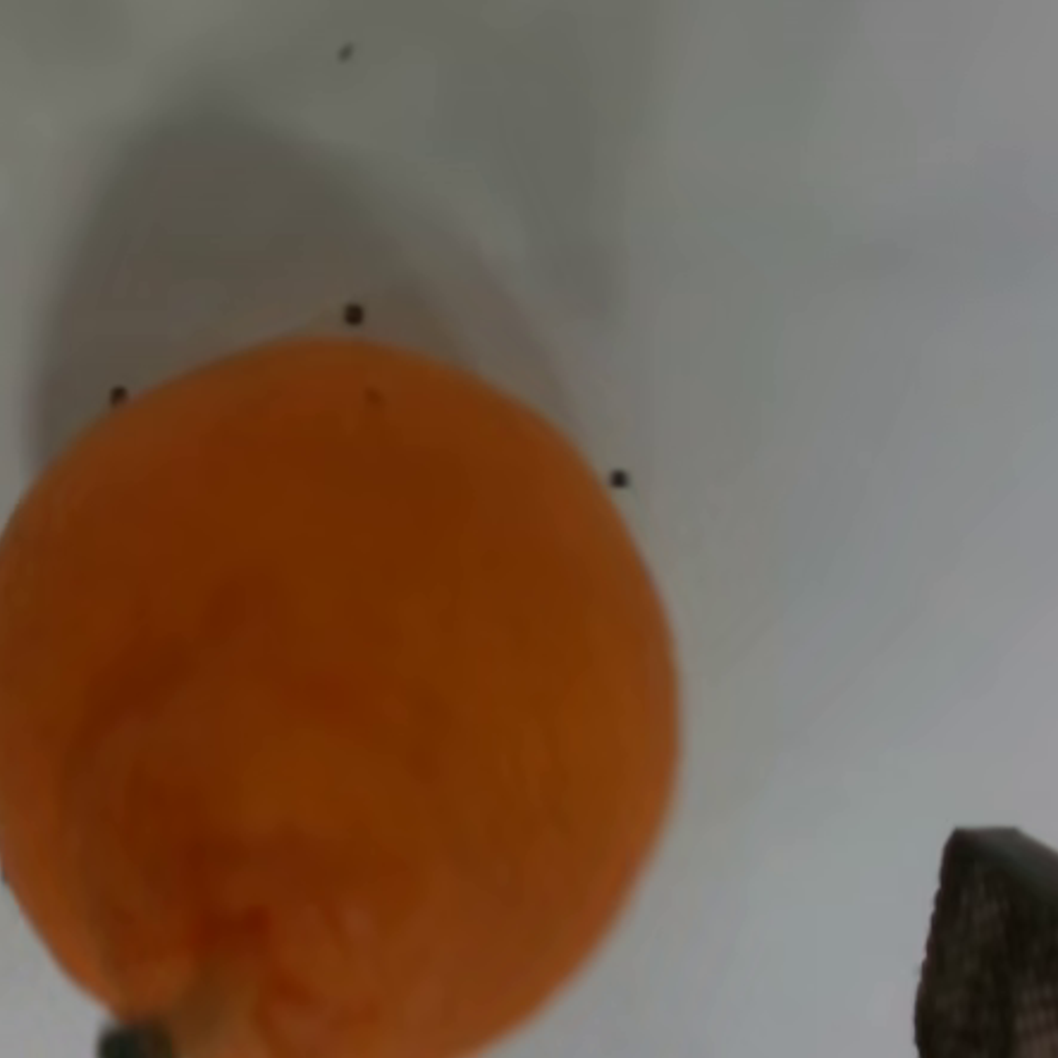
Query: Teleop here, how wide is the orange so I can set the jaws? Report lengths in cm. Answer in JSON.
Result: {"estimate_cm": 7.7}
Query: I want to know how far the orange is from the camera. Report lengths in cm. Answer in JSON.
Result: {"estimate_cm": 13.5}
